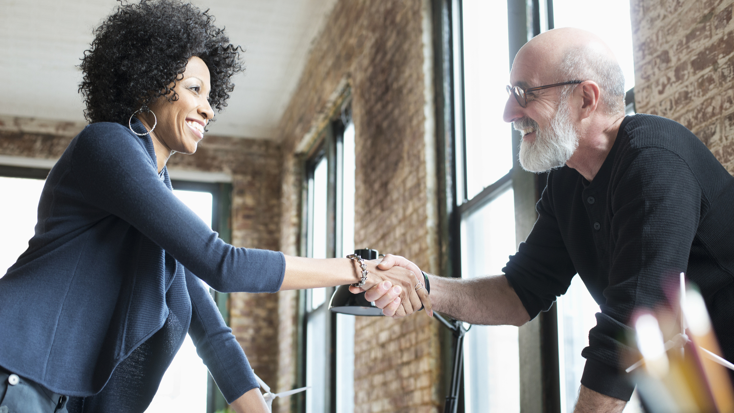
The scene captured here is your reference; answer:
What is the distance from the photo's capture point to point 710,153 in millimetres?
1554

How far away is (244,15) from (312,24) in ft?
2.13

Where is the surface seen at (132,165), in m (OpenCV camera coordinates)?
(-0.54, -0.09, 1.57)

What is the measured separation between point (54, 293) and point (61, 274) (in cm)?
4

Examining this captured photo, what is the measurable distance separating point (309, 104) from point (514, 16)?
12.9ft

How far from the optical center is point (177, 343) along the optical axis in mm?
1744

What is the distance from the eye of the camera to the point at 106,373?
1467 mm

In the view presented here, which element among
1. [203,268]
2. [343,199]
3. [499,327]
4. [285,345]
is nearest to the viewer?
[203,268]

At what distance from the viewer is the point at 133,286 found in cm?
155

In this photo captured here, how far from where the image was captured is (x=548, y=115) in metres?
1.89

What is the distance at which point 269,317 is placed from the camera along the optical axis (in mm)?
7926

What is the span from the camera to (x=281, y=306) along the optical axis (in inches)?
305

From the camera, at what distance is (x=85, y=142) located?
1573 mm

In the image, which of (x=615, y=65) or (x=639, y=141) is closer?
(x=639, y=141)

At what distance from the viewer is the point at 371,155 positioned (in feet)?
16.0

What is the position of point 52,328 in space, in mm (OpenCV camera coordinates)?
(-653, 253, 1410)

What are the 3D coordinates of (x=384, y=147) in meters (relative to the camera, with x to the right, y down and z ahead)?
(0.12, -0.40, 4.61)

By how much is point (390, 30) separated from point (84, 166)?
3406 mm

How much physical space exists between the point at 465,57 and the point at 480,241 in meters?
1.11

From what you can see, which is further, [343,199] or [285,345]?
[285,345]

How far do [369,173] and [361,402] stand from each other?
62.9 inches

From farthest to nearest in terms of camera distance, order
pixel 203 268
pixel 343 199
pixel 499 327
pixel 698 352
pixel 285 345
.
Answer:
pixel 285 345 > pixel 343 199 > pixel 499 327 > pixel 203 268 > pixel 698 352

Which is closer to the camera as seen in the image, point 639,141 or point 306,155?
point 639,141
